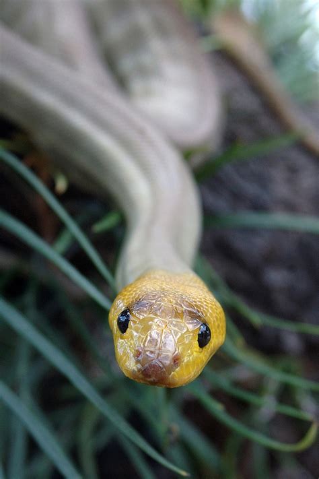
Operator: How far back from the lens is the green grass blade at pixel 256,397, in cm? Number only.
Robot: 28.5
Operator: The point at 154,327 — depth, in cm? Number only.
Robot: 24.8
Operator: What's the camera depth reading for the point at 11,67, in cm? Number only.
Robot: 36.3
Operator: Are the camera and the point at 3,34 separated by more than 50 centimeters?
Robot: No.
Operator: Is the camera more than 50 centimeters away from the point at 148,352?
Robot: No.
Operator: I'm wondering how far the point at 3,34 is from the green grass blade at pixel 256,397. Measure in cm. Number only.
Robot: 20.8
